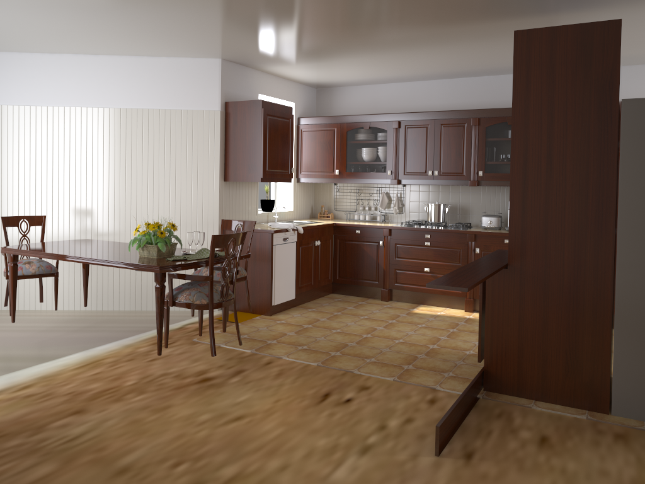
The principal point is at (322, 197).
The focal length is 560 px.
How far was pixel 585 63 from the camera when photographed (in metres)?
3.13

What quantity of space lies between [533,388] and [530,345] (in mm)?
252

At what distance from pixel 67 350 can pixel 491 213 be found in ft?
14.0

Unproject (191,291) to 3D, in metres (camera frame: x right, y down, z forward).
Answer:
(-0.82, 0.59, 3.48)

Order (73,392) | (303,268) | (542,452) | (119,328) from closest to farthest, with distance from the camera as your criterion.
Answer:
(542,452), (73,392), (119,328), (303,268)

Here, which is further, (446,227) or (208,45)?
(446,227)

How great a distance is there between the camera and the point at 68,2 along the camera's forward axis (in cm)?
374

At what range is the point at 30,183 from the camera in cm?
530

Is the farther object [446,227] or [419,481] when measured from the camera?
[446,227]

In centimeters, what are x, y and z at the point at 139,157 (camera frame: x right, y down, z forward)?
(-176, -38, 536)

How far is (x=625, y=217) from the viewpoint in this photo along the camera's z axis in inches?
120

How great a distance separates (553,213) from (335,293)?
3.47 meters

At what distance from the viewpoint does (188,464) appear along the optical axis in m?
2.49

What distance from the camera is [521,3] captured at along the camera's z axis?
11.8 feet

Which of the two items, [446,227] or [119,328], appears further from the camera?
[446,227]

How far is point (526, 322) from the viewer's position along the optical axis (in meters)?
3.30

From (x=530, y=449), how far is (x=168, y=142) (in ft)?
13.3

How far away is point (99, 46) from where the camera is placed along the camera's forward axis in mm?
4996

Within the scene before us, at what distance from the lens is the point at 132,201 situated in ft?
17.6

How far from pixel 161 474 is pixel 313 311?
3126 millimetres

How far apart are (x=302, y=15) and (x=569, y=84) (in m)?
1.84

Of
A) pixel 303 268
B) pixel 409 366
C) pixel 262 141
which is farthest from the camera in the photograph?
pixel 303 268

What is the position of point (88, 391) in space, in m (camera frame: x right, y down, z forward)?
(-1.40, 1.16, 3.34)
